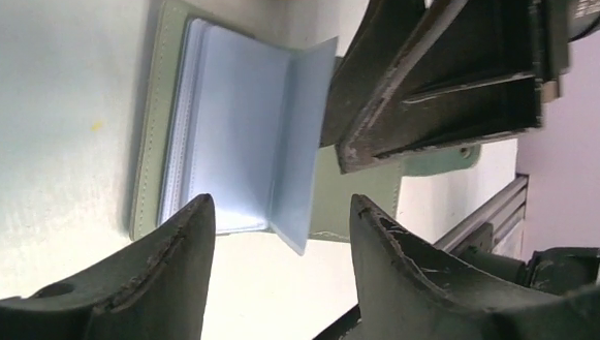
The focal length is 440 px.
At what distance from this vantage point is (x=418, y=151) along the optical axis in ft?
0.593

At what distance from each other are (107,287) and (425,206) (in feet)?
1.300

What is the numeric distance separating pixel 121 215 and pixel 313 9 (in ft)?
0.540

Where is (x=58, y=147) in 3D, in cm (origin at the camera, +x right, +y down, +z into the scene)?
(-9.0, -0.9, 16.1)

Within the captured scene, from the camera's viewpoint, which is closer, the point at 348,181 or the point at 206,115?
the point at 206,115

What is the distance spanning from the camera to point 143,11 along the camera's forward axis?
0.591ft

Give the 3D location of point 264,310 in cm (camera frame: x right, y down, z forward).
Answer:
(-2.1, 8.4, 26.8)

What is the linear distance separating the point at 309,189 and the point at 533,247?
0.692 metres

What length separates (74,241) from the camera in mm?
171

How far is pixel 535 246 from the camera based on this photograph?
2.553 ft

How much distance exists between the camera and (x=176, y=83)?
0.198 m

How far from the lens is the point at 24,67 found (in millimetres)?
149

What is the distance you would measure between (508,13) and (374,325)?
0.131m

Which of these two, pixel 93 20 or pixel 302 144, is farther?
pixel 302 144

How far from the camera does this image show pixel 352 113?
221mm

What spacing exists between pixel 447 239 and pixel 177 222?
1.410ft

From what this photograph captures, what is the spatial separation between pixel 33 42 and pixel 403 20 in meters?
0.160

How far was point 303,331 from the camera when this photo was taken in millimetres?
302

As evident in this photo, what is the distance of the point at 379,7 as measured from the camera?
0.694 feet

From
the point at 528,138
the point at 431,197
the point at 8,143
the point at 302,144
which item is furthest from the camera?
the point at 528,138

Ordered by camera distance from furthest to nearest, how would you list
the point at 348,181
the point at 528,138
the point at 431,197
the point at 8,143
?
the point at 528,138, the point at 431,197, the point at 348,181, the point at 8,143

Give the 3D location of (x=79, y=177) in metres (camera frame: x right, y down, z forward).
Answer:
(-0.086, 0.003, 0.169)

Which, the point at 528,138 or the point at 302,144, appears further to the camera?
the point at 528,138
